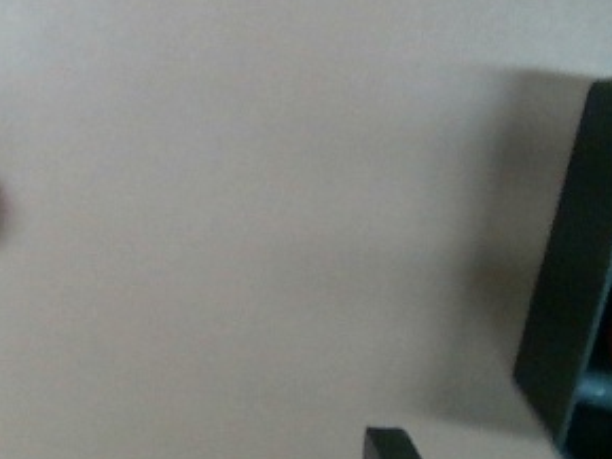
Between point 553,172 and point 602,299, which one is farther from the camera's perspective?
point 553,172

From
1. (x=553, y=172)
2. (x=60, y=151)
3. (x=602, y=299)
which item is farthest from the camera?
(x=553, y=172)

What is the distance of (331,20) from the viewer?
0.552 meters

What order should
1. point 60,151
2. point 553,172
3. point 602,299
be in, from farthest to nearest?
point 553,172
point 60,151
point 602,299

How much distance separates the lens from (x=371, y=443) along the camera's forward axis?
0.482ft

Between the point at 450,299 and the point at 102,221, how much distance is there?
24.8cm

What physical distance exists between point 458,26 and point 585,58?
8.8cm

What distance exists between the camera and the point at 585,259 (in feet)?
1.750

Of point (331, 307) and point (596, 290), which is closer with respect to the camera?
point (596, 290)

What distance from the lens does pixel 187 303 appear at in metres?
0.580

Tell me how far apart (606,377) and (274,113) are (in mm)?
299

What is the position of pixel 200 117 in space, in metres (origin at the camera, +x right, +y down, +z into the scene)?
(-0.073, -0.077, 0.554)

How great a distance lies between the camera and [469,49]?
56.7cm

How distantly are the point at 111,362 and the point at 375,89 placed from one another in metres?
0.267

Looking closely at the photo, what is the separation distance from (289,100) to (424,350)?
7.91 inches

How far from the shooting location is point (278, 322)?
1.937ft

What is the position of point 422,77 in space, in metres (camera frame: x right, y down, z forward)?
(0.077, -0.104, 0.567)

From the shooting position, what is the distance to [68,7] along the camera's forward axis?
52.9 centimetres

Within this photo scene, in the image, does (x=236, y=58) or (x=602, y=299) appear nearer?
(x=602, y=299)

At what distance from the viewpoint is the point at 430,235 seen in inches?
23.23

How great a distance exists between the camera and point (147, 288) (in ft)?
1.886

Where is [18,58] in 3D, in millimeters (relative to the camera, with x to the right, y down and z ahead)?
(-196, -117, 532)

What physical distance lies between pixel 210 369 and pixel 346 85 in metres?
0.221
